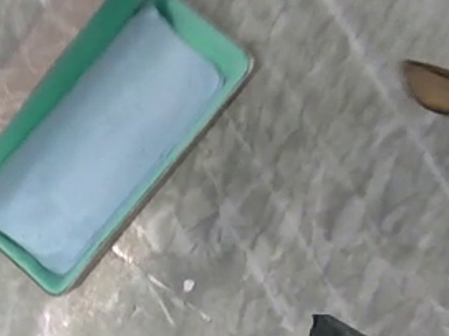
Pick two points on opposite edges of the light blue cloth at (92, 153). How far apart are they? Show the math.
Real span: about 13.8 cm
Endpoints: (17, 242), (185, 44)
Span in pixels = sqrt((185 - 17)^2 + (242 - 44)^2) = 260 px
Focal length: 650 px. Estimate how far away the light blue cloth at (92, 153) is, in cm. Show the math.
Distance = focal length * real span / span in pixels = 650 * 13.8 / 260 = 34.5 cm
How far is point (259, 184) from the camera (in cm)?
34.3
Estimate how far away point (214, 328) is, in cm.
35.1
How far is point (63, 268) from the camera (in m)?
0.352
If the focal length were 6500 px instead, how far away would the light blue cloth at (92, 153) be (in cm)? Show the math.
Distance = focal length * real span / span in pixels = 6500 * 13.8 / 260 = 345.0 cm
